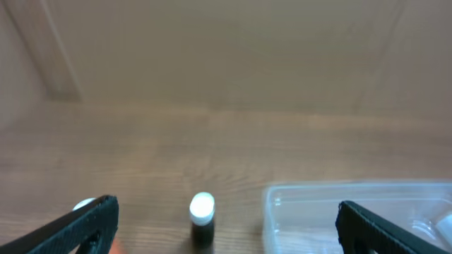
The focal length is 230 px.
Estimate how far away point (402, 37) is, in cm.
54.6
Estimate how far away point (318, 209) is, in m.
0.367
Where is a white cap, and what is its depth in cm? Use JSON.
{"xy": [203, 201], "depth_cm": 29.5}
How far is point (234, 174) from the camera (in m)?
0.478
